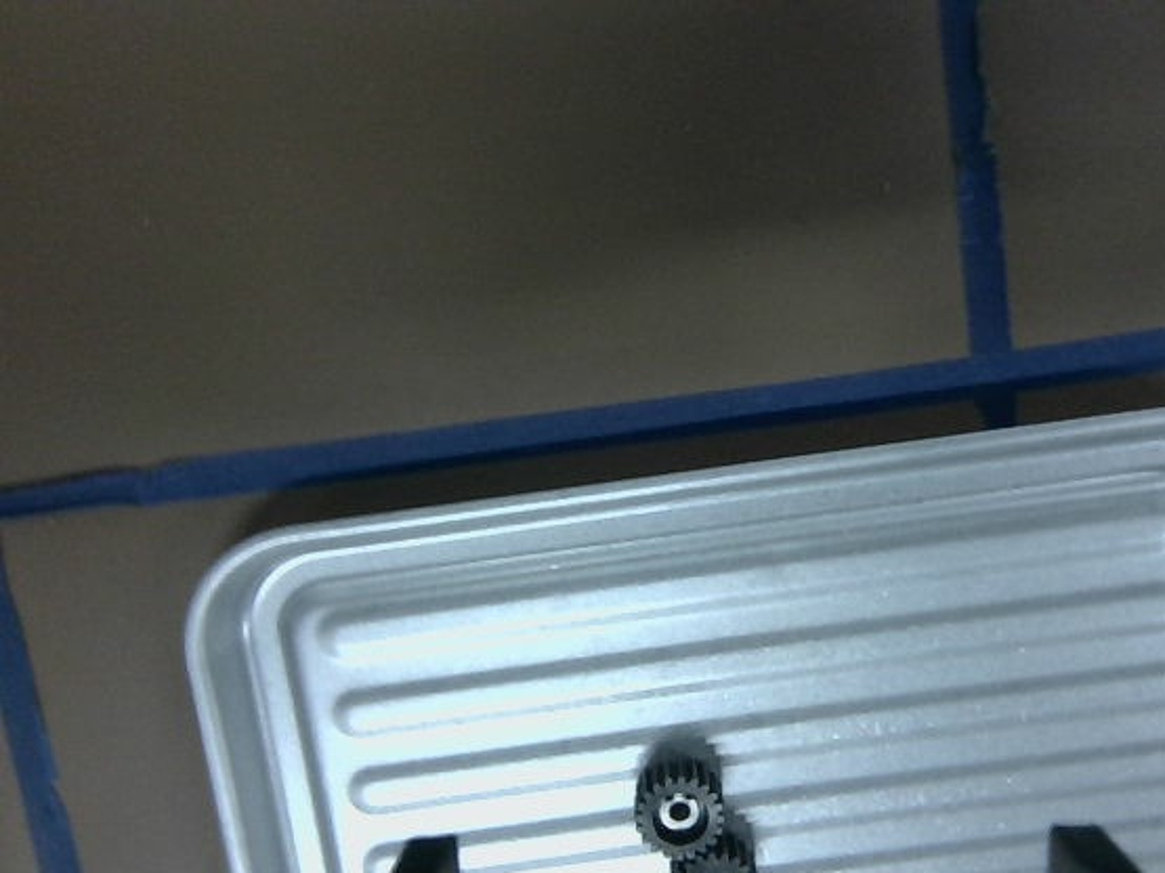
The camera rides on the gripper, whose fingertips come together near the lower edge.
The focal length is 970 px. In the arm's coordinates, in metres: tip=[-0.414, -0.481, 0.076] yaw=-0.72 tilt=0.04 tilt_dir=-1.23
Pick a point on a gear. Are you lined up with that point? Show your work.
Gear: pixel (679, 802)
Going straight down, the gripper lands at: (715, 706)
Offset right in the picture ~ -0.009 m
Offset up in the picture ~ -0.023 m
Picture right, in the arm's axes = (cos(yaw), sin(yaw)) = (cos(-0.72), sin(-0.72)) = (0.752, -0.659)
Picture up, in the arm's axes = (-sin(yaw), cos(yaw)) = (0.659, 0.752)
Move = offset right * picture right + offset up * picture up = -0.009 * (0.752, -0.659) + (-0.023) * (0.659, 0.752) = (-0.022, -0.011) m
Target = tip + move = (-0.414, -0.481) + (-0.022, -0.011) = (-0.436, -0.492) m
Length of the move = sqrt((-0.022)**2 + (-0.011)**2) = 0.025 m
Lined up (within 0.02 m)? 0.025 >= 0.02, so no
